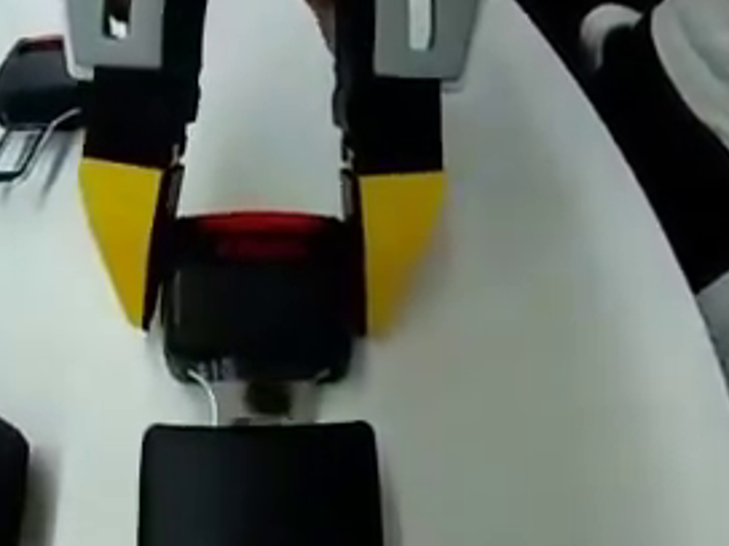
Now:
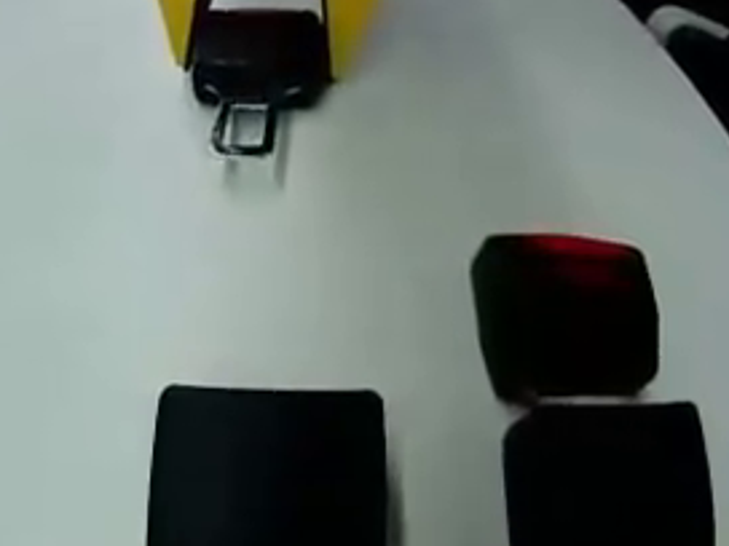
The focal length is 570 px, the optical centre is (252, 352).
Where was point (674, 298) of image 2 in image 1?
[458, 292]
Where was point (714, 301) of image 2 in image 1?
[521, 295]
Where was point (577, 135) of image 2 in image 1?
hidden
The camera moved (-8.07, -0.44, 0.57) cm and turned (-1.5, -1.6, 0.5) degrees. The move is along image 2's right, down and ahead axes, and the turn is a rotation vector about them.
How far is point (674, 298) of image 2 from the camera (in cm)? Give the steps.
Match in image 1: (458, 292)
Lens distortion: too large to triangulate
Estimated depth ≈ 16.2 cm
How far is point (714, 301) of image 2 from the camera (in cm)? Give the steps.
Match in image 1: (521, 295)
Lens distortion: too large to triangulate
Estimated depth ≈ 16.0 cm
